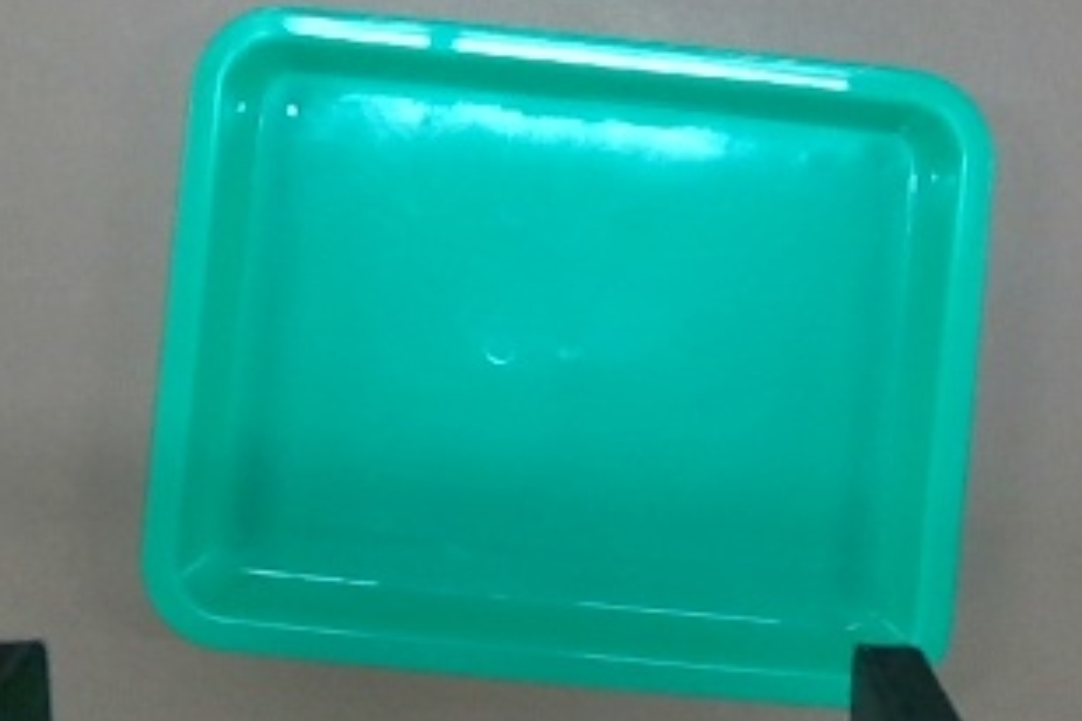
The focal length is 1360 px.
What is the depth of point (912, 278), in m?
0.585
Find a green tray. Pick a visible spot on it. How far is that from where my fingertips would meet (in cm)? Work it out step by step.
Where the fingertips would meet: pixel (454, 675), depth ~ 16.4 cm
Green tray: pixel (572, 341), depth ~ 58.5 cm
Ahead = object depth - fingertip depth = 58.5 - 16.4 = 42.1 cm
Right of the fingertips ~ 2.5 cm
Down from the fingertips ~ 1.5 cm
Straight-line distance = sqrt(ahead**2 + right**2 + down**2) = sqrt(42.1**2 + 2.5**2 + 1.5**2) = 42.2 cm
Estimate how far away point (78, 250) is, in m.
0.582
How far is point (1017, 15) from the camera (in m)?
0.593
